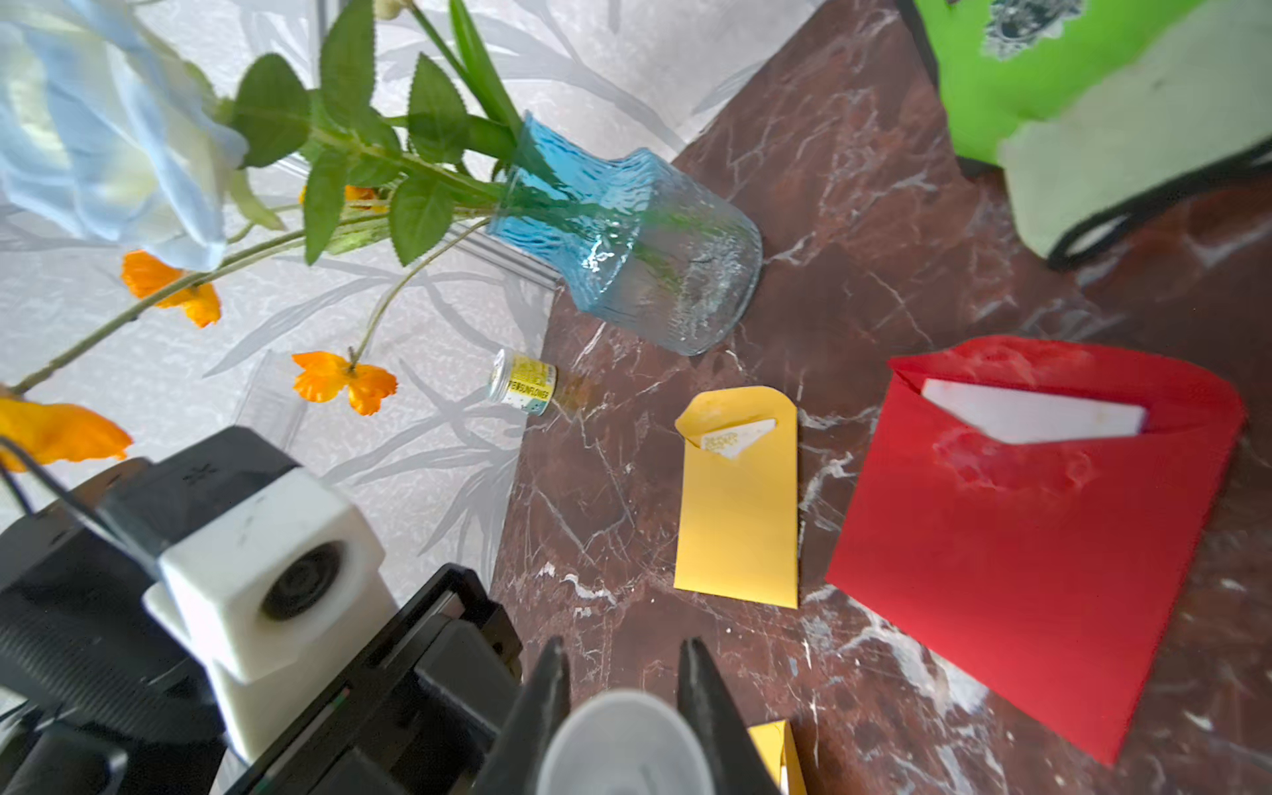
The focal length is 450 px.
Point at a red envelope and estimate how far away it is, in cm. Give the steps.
Pixel: (1017, 550)
Endpoints: (962, 669), (1085, 345)
Size in pixels = √((1085 - 962)² + (669 - 345)²) = 347 px
Physical size ≈ 12.3 cm
Distance = focal length × physical size / size in pixels = 450 × 12.3 / 347 = 16.0 cm
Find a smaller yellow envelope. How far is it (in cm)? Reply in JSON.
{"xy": [739, 517], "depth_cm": 30.0}
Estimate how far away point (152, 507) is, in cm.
9.2
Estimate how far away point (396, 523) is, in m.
0.713
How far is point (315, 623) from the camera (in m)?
0.114
